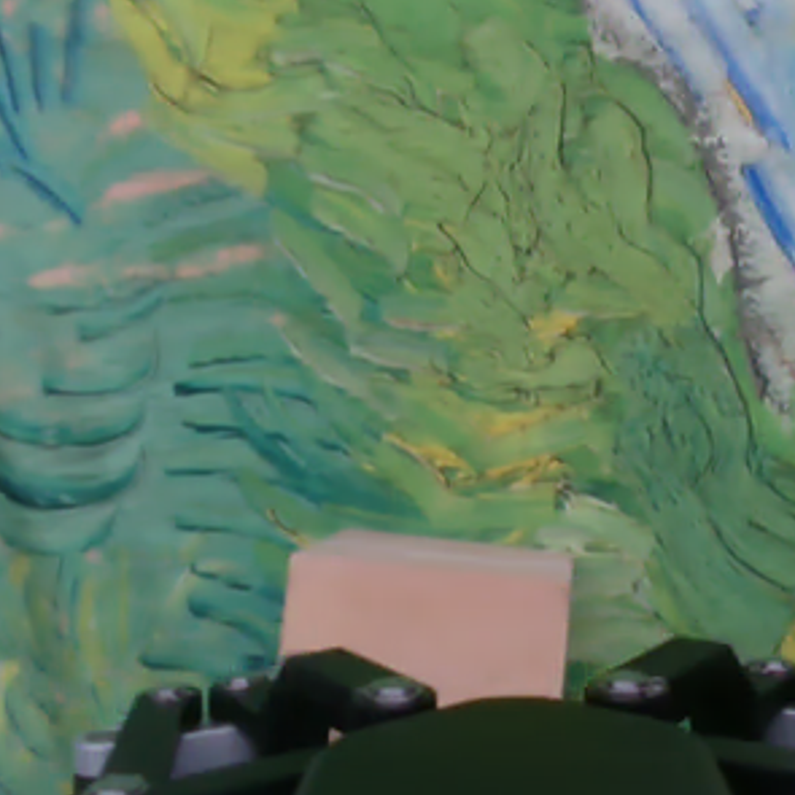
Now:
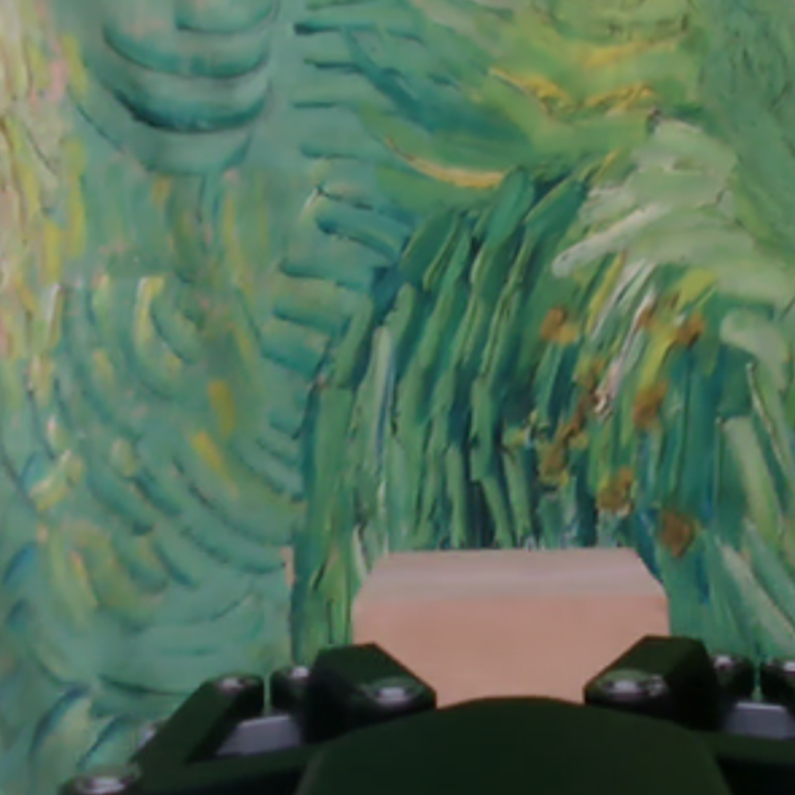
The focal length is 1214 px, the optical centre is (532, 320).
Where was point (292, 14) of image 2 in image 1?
[172, 373]
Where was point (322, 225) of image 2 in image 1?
[193, 607]
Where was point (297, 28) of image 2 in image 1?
[177, 388]
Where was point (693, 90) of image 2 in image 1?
[608, 462]
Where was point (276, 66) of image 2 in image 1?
[151, 429]
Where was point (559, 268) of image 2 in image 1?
hidden
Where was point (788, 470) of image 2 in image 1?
out of view
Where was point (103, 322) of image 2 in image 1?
out of view
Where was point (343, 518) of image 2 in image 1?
out of view
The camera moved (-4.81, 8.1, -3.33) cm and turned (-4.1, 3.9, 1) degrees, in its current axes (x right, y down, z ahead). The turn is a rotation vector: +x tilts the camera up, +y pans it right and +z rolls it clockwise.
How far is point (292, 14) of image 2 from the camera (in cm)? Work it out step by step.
Same point in image 1: (172, 373)
Lens distortion: small
Corrected for the turn = (172, 373) rotated by (4.1, -3.9, -1) degrees = (81, 293)
Disparity in y = 293 - 14 = 279 px
Pixels from centre = 293 - 320 = -27 px
Depth = (focal length * move down - pixels from centre * move ahead) / disparity = (1214 * 8.1 - (-27) * (-3.33)) / 279 = (9833.4 - 89.91) / 279 = 9743.49 / 279 = 34.9 cm
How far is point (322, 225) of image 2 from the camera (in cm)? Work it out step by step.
Same point in image 1: (193, 607)
Lens distortion: small
Corrected for the turn = (193, 607) rotated by (4.1, -3.9, -1) degrees = (112, 528)
Disparity in y = 528 - 225 = 303 px
Pixels from centre = 528 - 320 = 208 px
Depth = (focal length * move down - pixels from centre * move ahead) / disparity = (1214 * 8.1 - 208 * (-3.33)) / 303 = (9833.4 - (-692.64)) / 303 = 10526.04 / 303 = 34.7 cm
